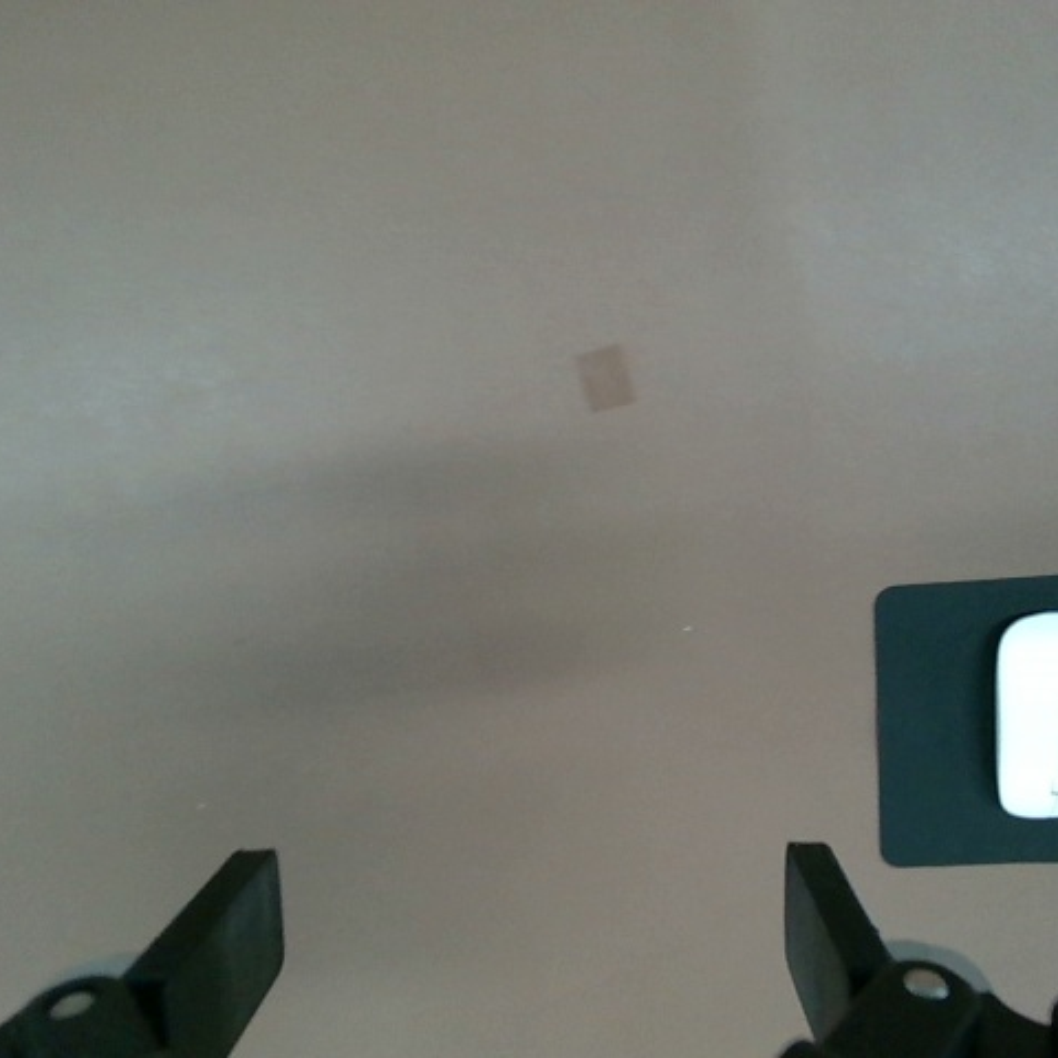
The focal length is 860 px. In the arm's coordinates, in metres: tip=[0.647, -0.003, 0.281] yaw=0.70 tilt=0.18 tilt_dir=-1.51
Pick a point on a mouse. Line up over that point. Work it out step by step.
Mouse: at (1056, 660)
Where the gripper would land: (630, 530)
Gap right in the image ≈ 0.212 m
Gap up in the image ≈ -0.061 m
Image right, in the arm's axes = (cos(yaw), sin(yaw)) = (cos(0.70), sin(0.70)) = (0.765, 0.644)
Image up, in the arm's axes = (-sin(yaw), cos(yaw)) = (-0.644, 0.765)
Move = gap right × image right + gap up × image up = 0.212 × (0.765, 0.644) + (-0.061) × (-0.644, 0.765) = (0.201, 0.090) m
New position = tip + move = (0.647, -0.003) + (0.201, 0.090) = (0.848, 0.087) m
Distance to move = √(0.201² + 0.090²) = 0.220 m
Lined up to begin with (within 0.02 m)? 0.220 ≥ 0.02, so no
